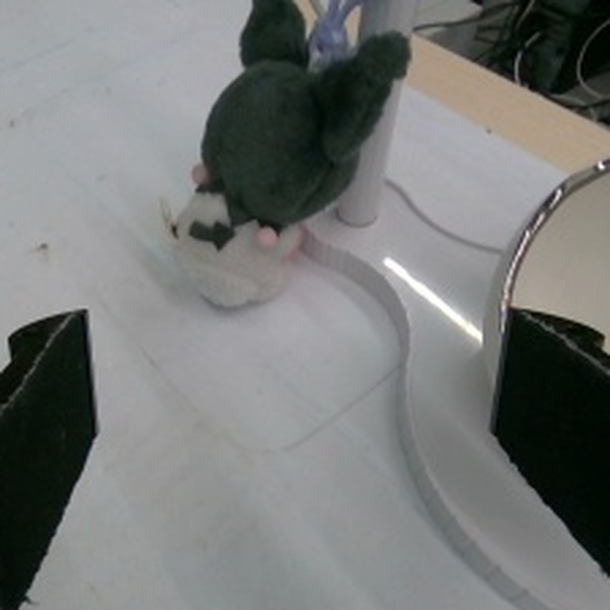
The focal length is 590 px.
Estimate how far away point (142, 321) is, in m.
0.273
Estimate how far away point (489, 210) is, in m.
0.298
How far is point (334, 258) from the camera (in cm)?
28.3
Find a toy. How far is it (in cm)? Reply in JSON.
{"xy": [294, 115], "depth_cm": 20.8}
